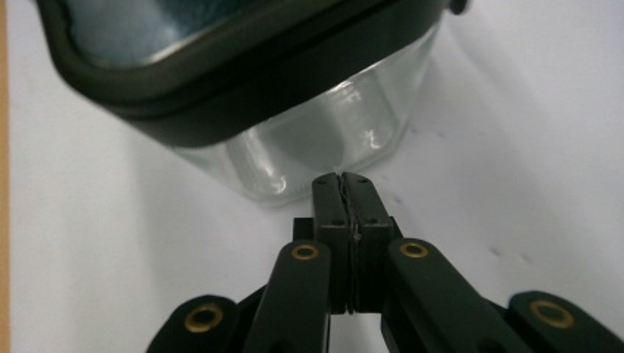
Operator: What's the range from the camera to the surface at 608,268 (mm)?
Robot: 106mm.
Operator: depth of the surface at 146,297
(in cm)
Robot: 12.5cm.
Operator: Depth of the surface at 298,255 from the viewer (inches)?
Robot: 2.8in.
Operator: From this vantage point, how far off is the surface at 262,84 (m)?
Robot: 0.060m.
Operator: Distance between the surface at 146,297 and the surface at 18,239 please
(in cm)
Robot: 6.9cm.
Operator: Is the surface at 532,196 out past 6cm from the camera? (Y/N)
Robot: Y.
